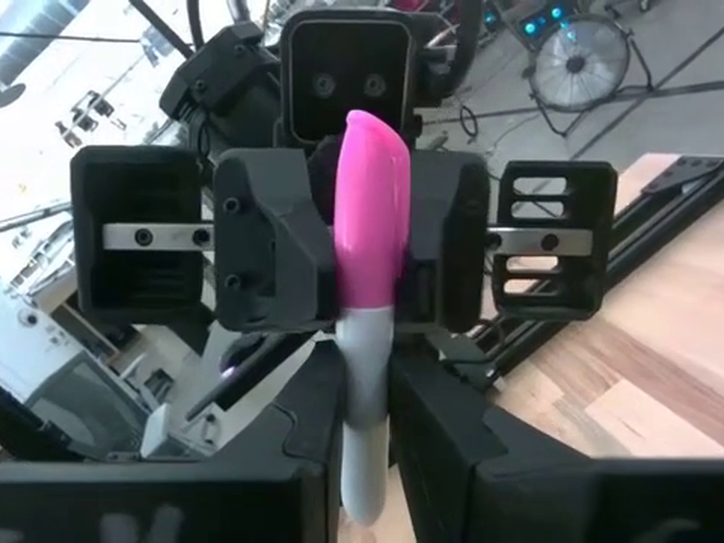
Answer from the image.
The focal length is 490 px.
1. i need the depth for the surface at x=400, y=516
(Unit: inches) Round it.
about 19 in
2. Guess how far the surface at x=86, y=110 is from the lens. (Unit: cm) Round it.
about 380 cm
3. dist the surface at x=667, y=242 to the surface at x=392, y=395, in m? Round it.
about 0.54 m
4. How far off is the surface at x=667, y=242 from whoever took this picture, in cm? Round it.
about 53 cm
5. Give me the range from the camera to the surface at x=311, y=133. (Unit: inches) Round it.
about 7 in
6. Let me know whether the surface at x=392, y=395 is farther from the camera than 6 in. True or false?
false
